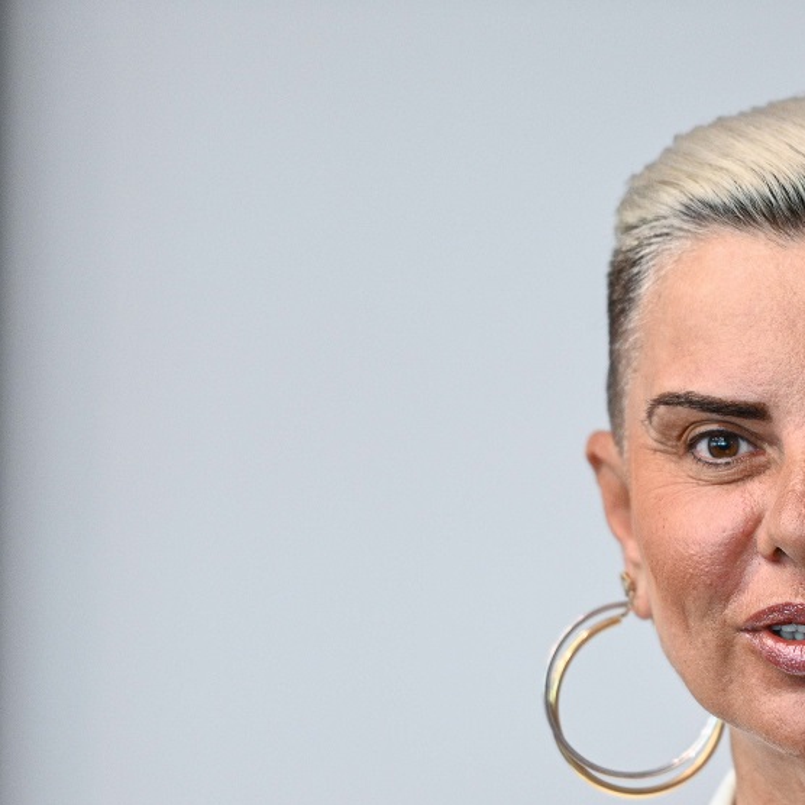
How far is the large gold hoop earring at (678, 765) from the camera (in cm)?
336.5
